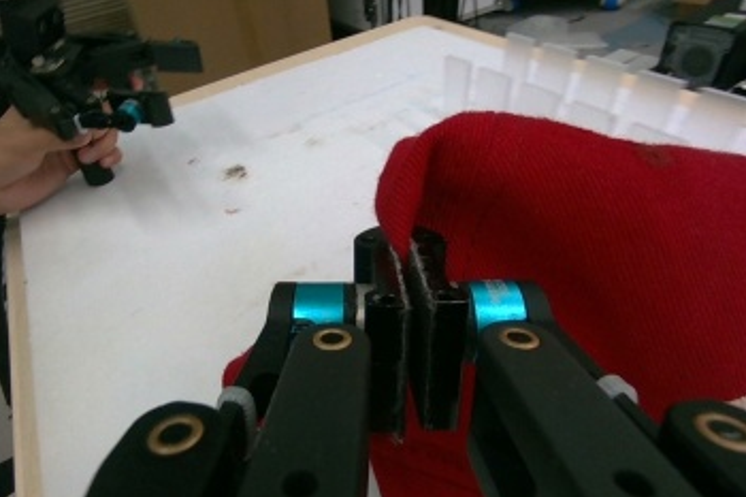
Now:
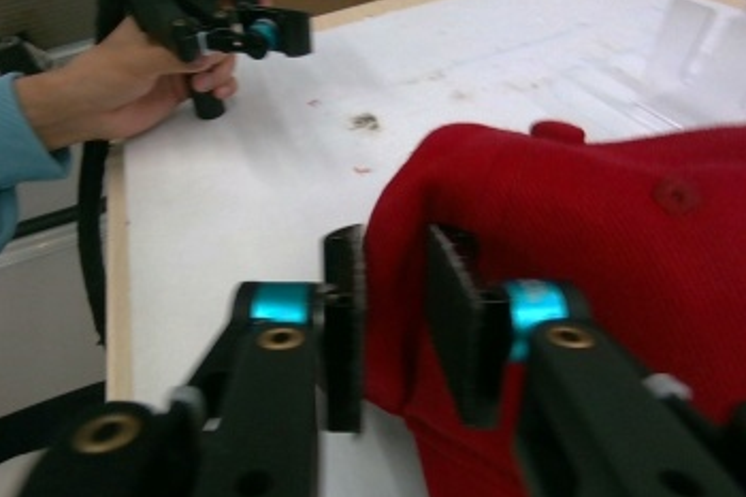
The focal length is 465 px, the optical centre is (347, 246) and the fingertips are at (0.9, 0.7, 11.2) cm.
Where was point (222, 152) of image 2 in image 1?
[112, 212]
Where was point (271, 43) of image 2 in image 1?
[137, 118]
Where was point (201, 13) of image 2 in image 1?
[75, 100]
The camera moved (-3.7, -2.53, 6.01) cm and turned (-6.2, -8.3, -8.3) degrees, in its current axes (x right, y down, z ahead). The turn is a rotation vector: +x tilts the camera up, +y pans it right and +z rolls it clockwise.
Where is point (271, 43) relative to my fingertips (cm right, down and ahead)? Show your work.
Same point in image 1: (137, 118)
Lens distortion: small
Without the rotation = (137, 118) rotated by (6.2, 8.3, 8.3) degrees = (231, 46)
Shift in x = 231 - 271 = -40 px
Pixels from centre = 231 - 347 = -116 px
Depth = (focal length * move right - pixels from centre * move ahead) / shift = (465 * (-3.7) - (-116) * 6.01) / (-40) = (-1720.5 - (-697.16)) / (-40) = -1023.34 / (-40) = 25.6 cm
Right of the camera = (x - centre x) * depth / focal length = (271 - 347) * 25.6 / 465 = -4.2 cm
Down from the camera = (y - centre y) * depth / focal length = (43 - 246) * 25.6 / 465 = -11.2 cm
Offset = (right, down, depth) - fingertips = (-4.2, -11.2, 25.6) - (0.9, 0.7, 11.2) = (-5.1, -11.9, 14.4) cm
Would the fingertips close on that exact spot? no
